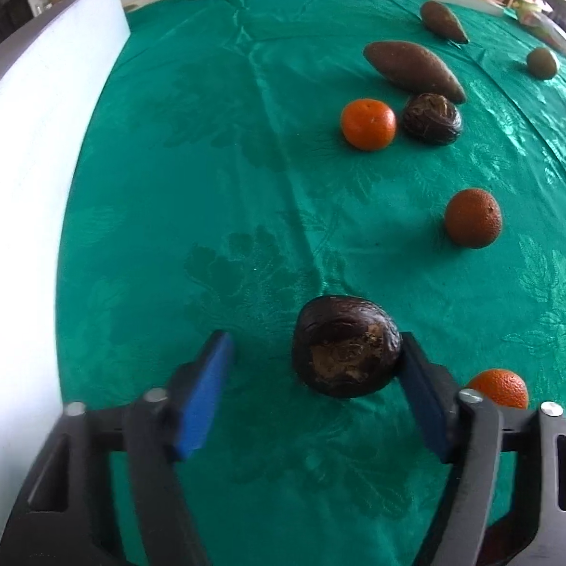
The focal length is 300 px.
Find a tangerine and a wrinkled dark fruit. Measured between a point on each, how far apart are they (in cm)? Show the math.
Tangerine: at (499, 388), depth ≈ 9.8 cm
Wrinkled dark fruit: at (345, 347), depth ≈ 10.0 cm
Offset in the image plane ≈ 7.1 cm
Depth offset = 10.0 − 9.8 = 0.2 cm
Distance = √(offset in the image plane² + depth offset²) = √(7.1² + 0.2²) = 7.1 cm
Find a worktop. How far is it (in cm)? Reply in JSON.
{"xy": [218, 156], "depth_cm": 16.5}
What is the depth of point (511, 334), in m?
0.131
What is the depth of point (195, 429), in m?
0.069
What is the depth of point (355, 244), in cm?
14.6
